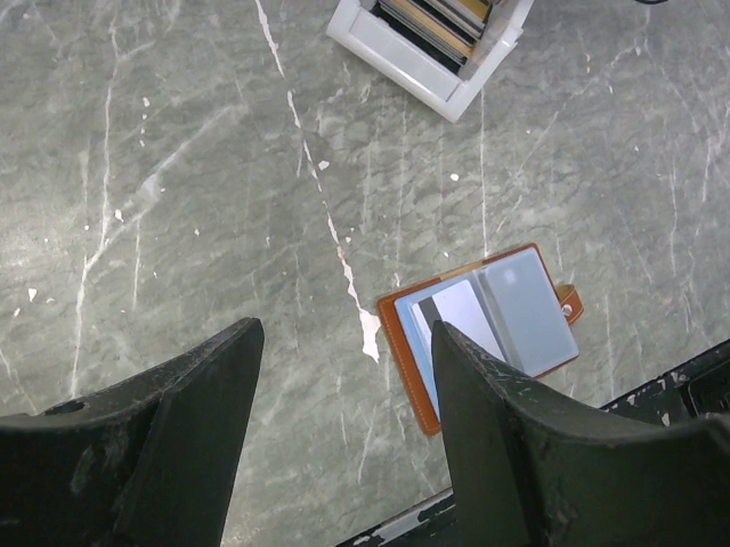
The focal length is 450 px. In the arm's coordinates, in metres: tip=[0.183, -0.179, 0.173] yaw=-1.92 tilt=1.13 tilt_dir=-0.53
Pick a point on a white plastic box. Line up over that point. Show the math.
White plastic box: pixel (363, 33)
Going straight down, the gripper lands at: (285, 357)
Offset right in the picture ≈ 0.042 m
Offset up in the picture ≈ 0.239 m
Picture right, in the arm's axes = (cos(yaw), sin(yaw)) = (cos(-1.92), sin(-1.92)) = (-0.342, -0.940)
Picture up, in the arm's axes = (-sin(yaw), cos(yaw)) = (0.940, -0.342)
Move = offset right × picture right + offset up × picture up = 0.042 × (-0.342, -0.940) + 0.239 × (0.940, -0.342) = (0.210, -0.121) m
New position = tip + move = (0.183, -0.179) + (0.210, -0.121) = (0.393, -0.300) m
Length of the move = √(0.210² + (-0.121)²) = 0.242 m
Already lined up (within 0.02 m)? 0.242 ≥ 0.02, so no
